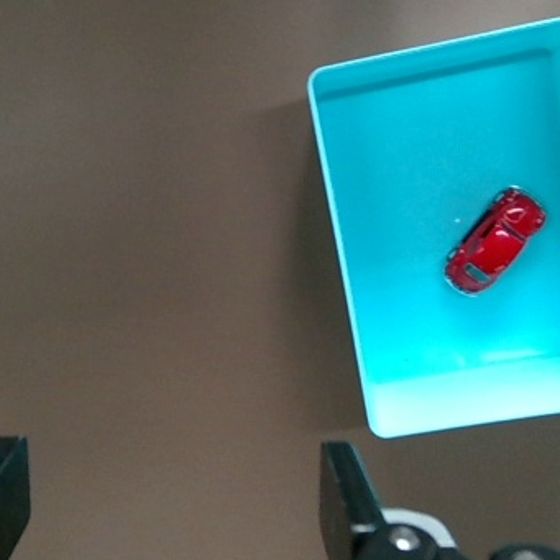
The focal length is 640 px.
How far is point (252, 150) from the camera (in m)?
0.63
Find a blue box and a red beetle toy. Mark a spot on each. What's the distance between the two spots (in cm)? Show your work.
Blue box: at (426, 130), depth ≈ 61.0 cm
Red beetle toy: at (514, 217), depth ≈ 58.3 cm
Difference across the image ≈ 11.2 cm
Depth difference = 61.0 - 58.3 = 2.7 cm
Total distance = √(difference across the image² + depth difference²) = √(11.2² + 2.7²) = 11.5 cm
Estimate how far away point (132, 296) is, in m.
0.66
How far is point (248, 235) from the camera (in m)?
0.64
